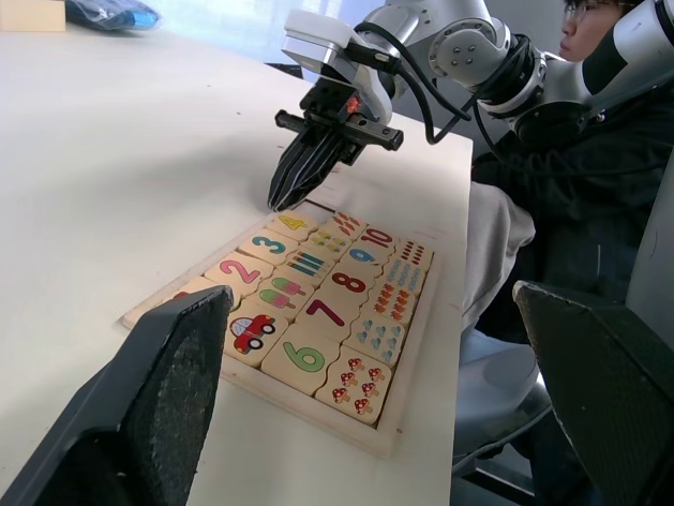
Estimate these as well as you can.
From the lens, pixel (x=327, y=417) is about 17.0 centimeters away.
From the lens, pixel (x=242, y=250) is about 25.3 centimeters away.
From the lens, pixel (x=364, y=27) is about 32.5 centimeters away.
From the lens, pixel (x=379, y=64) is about 29.2 centimeters away.
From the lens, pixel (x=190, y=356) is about 7.5 centimeters away.
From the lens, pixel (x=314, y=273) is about 25.3 centimeters away.
